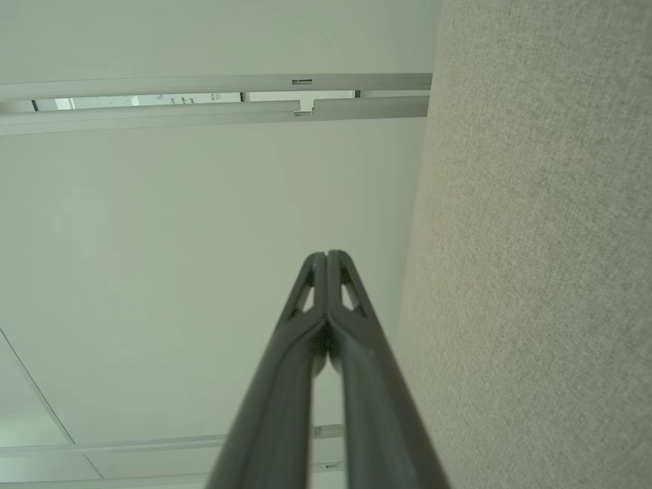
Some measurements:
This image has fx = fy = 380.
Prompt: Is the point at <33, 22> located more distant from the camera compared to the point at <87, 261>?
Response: nope

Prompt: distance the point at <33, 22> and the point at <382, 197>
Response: 68.7cm

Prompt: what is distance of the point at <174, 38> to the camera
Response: 60.5cm

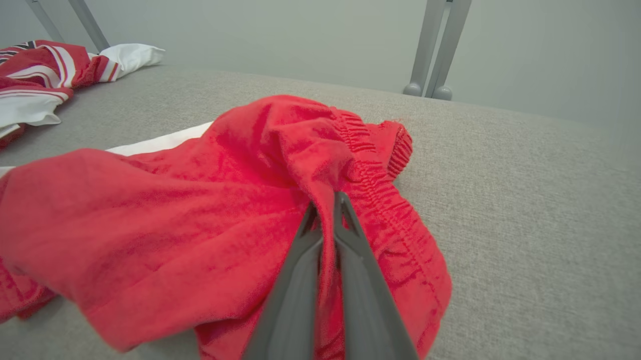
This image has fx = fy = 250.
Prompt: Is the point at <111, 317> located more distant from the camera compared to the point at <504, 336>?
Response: nope

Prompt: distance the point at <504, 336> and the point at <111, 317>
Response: 17.6cm

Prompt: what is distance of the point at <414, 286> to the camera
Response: 9.8cm

